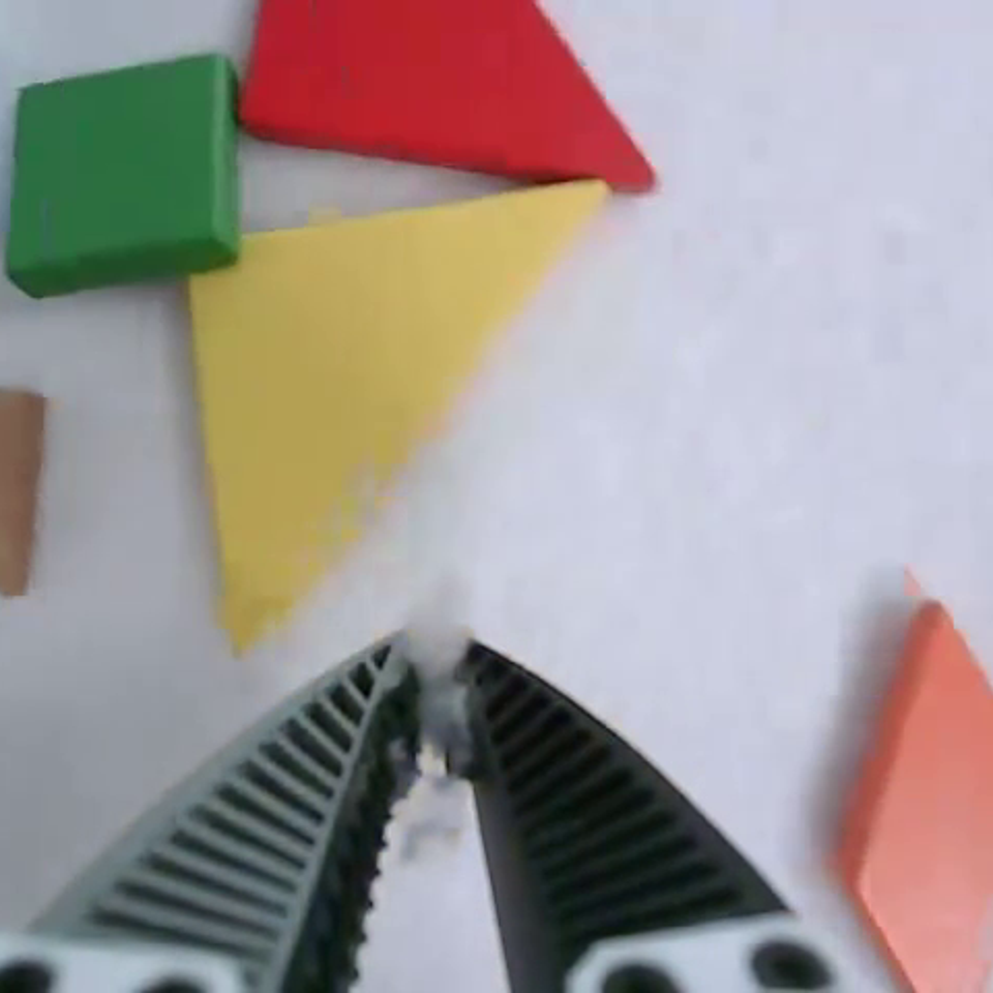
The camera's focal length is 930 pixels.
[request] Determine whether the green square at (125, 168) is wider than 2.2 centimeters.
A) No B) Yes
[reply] B
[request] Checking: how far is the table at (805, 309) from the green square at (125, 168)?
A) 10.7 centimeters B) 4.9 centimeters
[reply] A
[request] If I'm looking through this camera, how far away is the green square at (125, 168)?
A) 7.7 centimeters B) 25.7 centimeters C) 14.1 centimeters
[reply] C
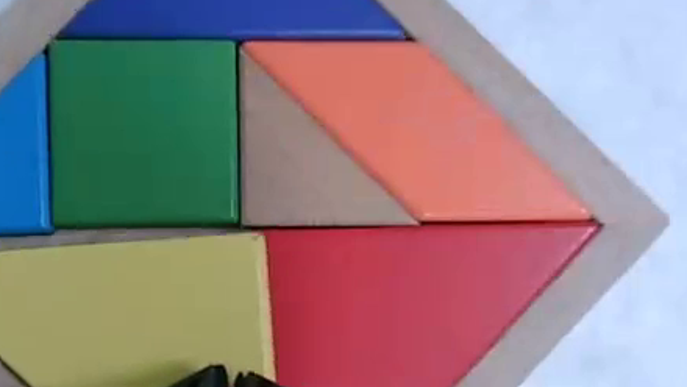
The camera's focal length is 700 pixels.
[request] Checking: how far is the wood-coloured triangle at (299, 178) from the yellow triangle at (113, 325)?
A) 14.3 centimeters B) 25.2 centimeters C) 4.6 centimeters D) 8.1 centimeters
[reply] C
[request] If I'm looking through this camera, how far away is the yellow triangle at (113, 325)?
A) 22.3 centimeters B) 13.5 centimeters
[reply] B
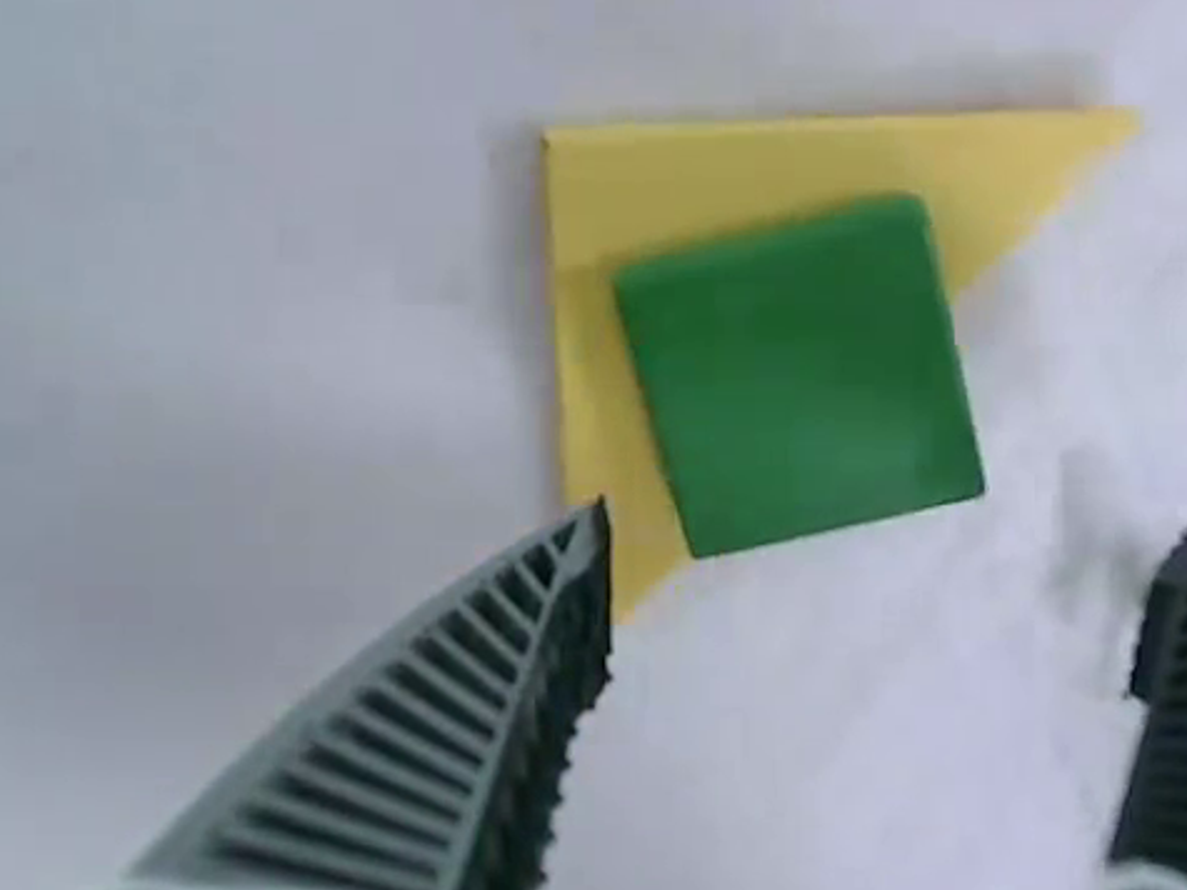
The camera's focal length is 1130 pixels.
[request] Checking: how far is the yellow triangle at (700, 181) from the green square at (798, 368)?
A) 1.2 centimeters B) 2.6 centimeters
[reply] B
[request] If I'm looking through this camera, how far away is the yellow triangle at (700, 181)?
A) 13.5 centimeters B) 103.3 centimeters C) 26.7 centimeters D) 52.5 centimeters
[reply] A
